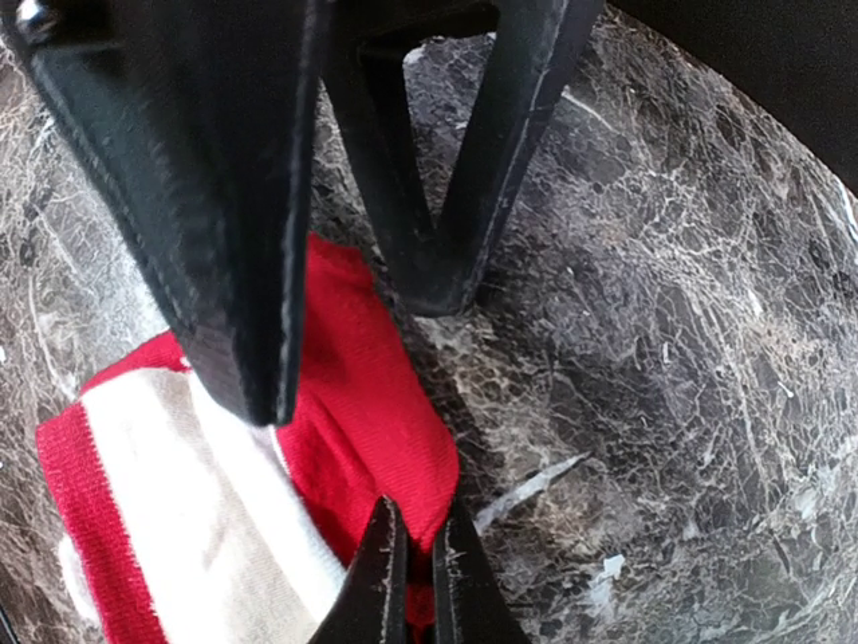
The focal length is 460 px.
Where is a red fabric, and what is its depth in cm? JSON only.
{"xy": [368, 436], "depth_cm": 8.2}
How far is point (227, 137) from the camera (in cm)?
3.1
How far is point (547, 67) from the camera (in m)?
0.061
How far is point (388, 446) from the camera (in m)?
0.081
